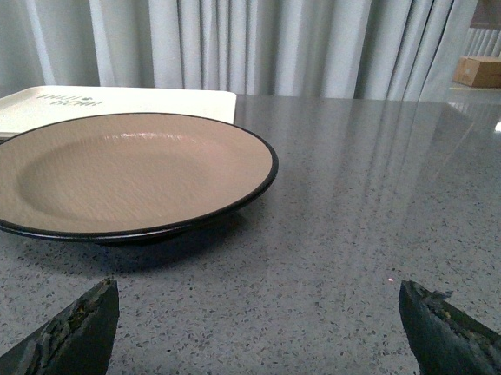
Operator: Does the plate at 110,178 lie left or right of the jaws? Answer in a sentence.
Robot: From the hand's current position, the plate at 110,178 is to the left.
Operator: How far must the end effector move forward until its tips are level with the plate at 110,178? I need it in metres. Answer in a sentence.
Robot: The axial distance from the jaws to the plate at 110,178 is 0.188 m.
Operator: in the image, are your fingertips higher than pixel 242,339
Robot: Yes.
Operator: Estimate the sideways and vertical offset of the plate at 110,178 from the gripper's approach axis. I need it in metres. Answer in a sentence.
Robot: Aligning the claw with the plate at 110,178 in the gripper frame takes 0.103 m to the left and 0.050 m down.
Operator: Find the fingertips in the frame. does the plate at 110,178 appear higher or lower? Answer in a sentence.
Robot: In the frame, the plate at 110,178 appears higher than the fingertips.
